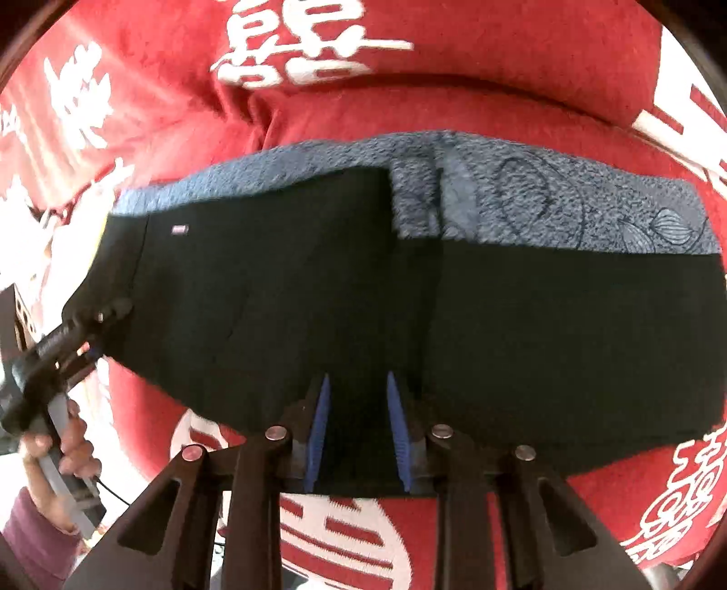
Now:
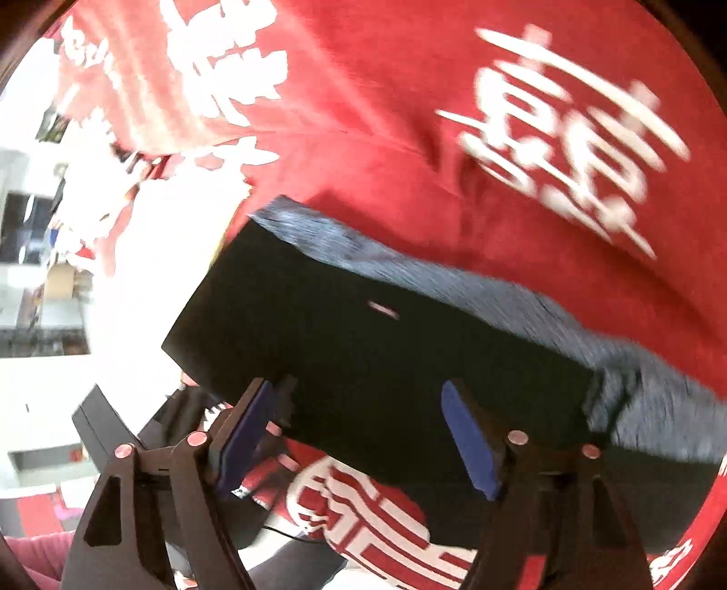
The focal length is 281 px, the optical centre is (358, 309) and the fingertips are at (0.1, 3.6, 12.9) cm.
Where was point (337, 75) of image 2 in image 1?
[133, 71]
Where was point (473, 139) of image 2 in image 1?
[225, 67]
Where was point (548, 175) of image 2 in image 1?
[283, 54]
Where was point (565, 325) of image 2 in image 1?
[324, 147]
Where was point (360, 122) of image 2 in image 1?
[158, 102]
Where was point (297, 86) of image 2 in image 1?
[118, 94]
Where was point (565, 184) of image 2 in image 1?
[297, 50]
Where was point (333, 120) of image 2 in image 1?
[146, 110]
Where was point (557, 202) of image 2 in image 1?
[299, 69]
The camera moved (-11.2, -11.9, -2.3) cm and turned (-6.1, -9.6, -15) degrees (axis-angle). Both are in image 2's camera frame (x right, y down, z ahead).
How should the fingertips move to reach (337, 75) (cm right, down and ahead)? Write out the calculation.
In image 1: (133, 71)
Lens distortion: too large to triangulate
Depth by eye ≈ 14.9 cm
Right of the camera ≈ -1.5 cm
Down from the camera ≈ -16.9 cm
From the fingertips = (right, down, depth) - fingertips = (-1.5, -16.9, 14.9) - (0.1, 3.6, 12.9) = (-1.6, -20.5, 2.0) cm
Is that point where the fingertips would close? no
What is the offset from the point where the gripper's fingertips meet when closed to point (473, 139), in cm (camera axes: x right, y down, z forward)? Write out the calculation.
In image 1: (225, 67)
Lens distortion: too large to triangulate
Depth by eye ≈ 16.4 cm
Right of the camera ≈ 8.3 cm
Down from the camera ≈ -12.3 cm
From the fingertips = (right, down, depth) - fingertips = (8.3, -12.3, 16.4) - (0.1, 3.6, 12.9) = (8.2, -15.9, 3.5) cm
Is that point where the fingertips would close? no
